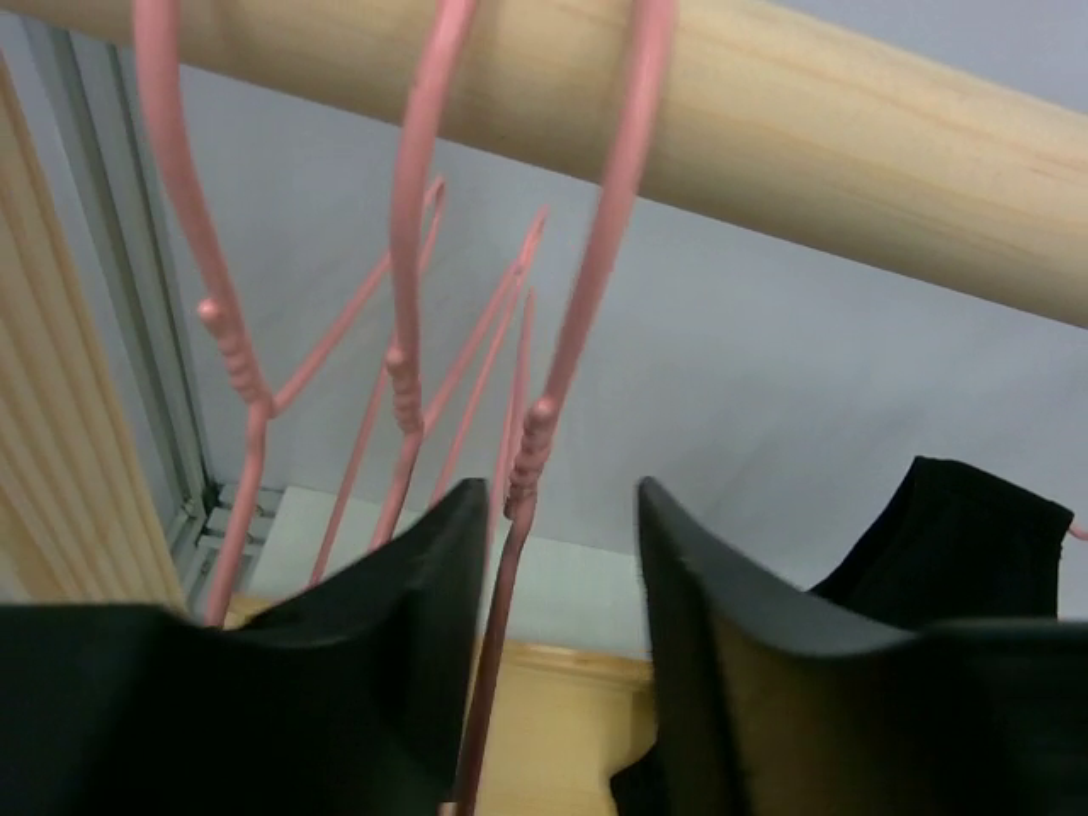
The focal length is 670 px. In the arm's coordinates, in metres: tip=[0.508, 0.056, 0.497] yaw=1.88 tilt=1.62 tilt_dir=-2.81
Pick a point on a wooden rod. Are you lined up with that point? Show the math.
Wooden rod: at (810, 135)
Where the gripper would land if it went straight down: (557, 494)
Offset right in the picture ≈ 0.006 m
Offset up in the picture ≈ -0.008 m, ignoring height (the point only appears above the landing spot because of the viewpoint)
Picture right, in the arm's axes = (cos(yaw), sin(yaw)) = (cos(1.88), sin(1.88)) = (-0.304, 0.953)
Picture up, in the arm's axes = (-sin(yaw), cos(yaw)) = (-0.953, -0.304)
Move = offset right × picture right + offset up × picture up = 0.006 × (-0.304, 0.953) + (-0.008) × (-0.953, -0.304) = (0.006, 0.008) m
New position = tip + move = (0.508, 0.056) + (0.006, 0.008) = (0.514, 0.064) m
Distance to move = √(0.006² + 0.008²) = 0.010 m
Lined up (within 0.02 m)? 0.010 < 0.02, so yes
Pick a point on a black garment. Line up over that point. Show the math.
Black garment: at (964, 544)
Where the gripper would land if it went straight down: (557, 494)
Offset right in the picture ≈ 0.245 m
Offset up in the picture ≈ 0.095 m, ignoring height (the point only appears below the landing spot because of the viewpoint)
Picture right, in the arm's axes = (cos(yaw), sin(yaw)) = (cos(1.88), sin(1.88)) = (-0.304, 0.953)
Picture up, in the arm's axes = (-sin(yaw), cos(yaw)) = (-0.953, -0.304)
Move = offset right × picture right + offset up × picture up = 0.245 × (-0.304, 0.953) + 0.095 × (-0.953, -0.304) = (-0.165, 0.205) m
New position = tip + move = (0.508, 0.056) + (-0.165, 0.205) = (0.343, 0.261) m
Distance to move = √((-0.165)² + 0.205²) = 0.263 m
Lined up before moving (within 0.02 m)? 0.263 ≥ 0.02, so no
